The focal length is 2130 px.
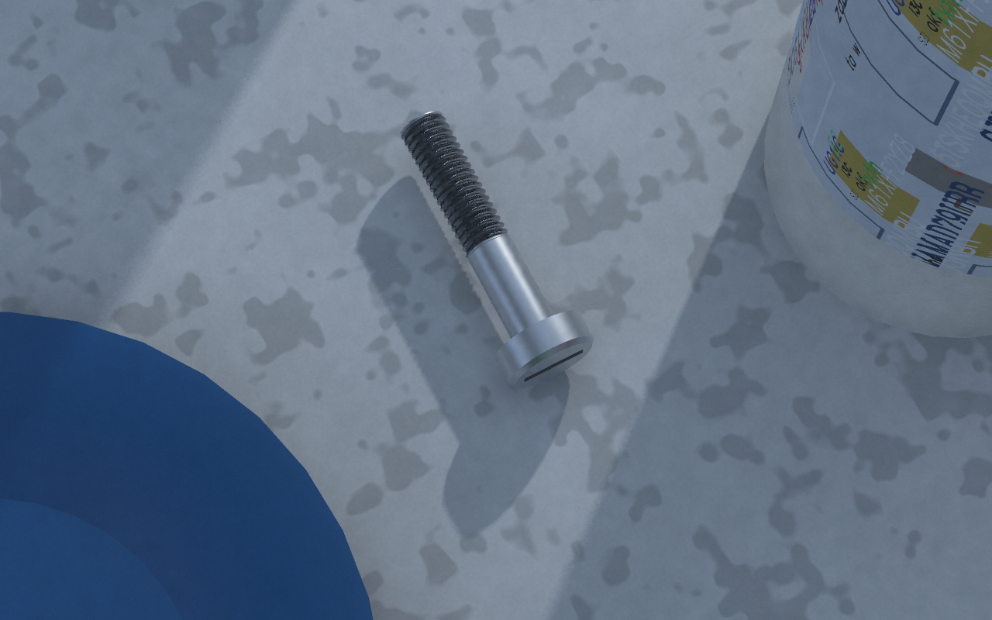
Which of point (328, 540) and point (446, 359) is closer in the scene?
point (328, 540)

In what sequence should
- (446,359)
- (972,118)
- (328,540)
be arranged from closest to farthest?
(972,118) < (328,540) < (446,359)

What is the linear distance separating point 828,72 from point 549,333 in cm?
7.9

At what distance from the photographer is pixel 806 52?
0.380 m

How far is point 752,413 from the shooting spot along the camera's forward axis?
426mm

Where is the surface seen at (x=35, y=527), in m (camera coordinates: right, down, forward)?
(-0.090, 0.042, 0.416)

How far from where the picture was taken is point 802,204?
41.5cm

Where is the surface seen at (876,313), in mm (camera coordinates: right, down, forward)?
(76, 1, 428)

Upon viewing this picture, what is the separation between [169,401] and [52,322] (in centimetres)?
2.8

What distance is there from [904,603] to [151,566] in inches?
5.75

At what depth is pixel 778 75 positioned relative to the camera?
44.7 centimetres

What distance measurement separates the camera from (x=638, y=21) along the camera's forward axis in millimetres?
451

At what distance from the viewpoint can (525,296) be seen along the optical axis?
418 mm

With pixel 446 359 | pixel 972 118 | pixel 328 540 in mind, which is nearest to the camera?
pixel 972 118

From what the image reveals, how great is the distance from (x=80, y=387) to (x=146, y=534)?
0.103 ft

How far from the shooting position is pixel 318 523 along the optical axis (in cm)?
40.4

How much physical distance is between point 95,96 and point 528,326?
0.107m

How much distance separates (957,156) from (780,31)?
110 millimetres

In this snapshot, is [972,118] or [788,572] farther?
[788,572]

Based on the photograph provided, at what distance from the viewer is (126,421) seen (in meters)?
0.413

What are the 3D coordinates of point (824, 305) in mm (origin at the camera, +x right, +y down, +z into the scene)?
(66, -1, 432)

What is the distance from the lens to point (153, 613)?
411mm
